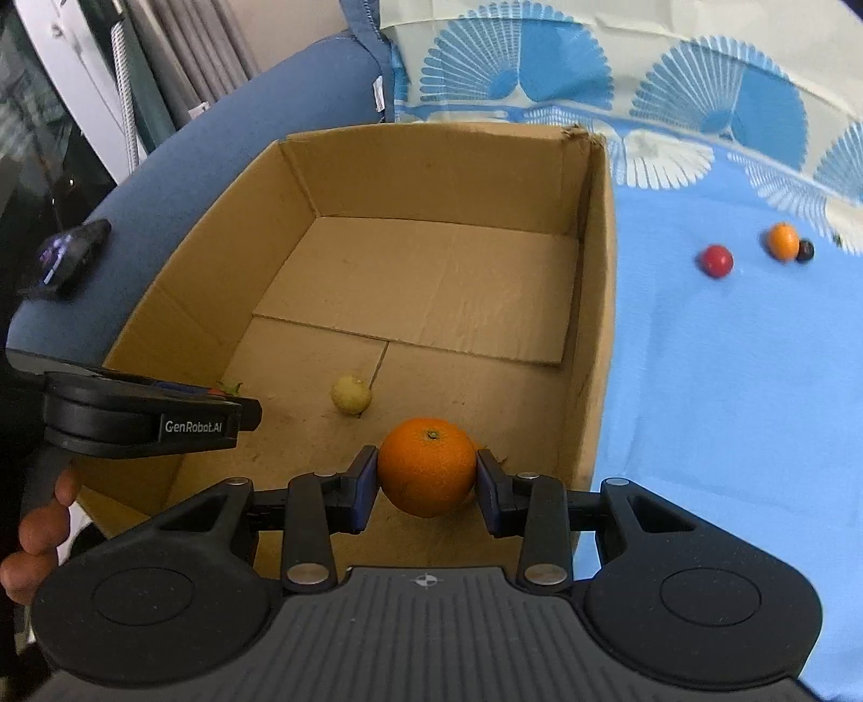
**Question:** How far should the jaws open to grab the yellowish fruit located at [349, 393]?
**Answer:** The real-world width of the yellowish fruit located at [349, 393] is close to 2.6 centimetres.

**Question:** Hey, which is nearer the camera, the yellowish fruit located at [349, 393] or the orange located at [426, 459]?
**Answer:** Between the orange located at [426, 459] and the yellowish fruit located at [349, 393], the nearer to the camera turns out to be the orange.

